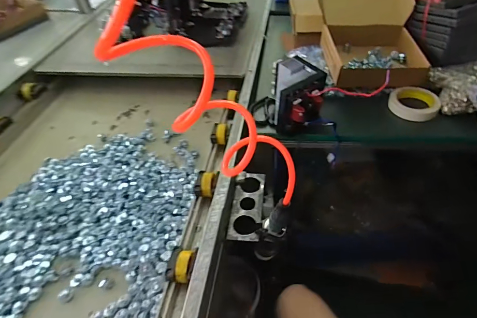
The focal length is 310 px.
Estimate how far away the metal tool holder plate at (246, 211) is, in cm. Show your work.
Edges: (254, 173), (241, 241)
True span ≈ 12.7 cm
Span in pixels = sqrt((254 - 241)^2 + (241 - 173)^2) = 69 px
Depth = focal length * true span / span in pixels = 310 * 12.7 / 69 = 57.1 cm
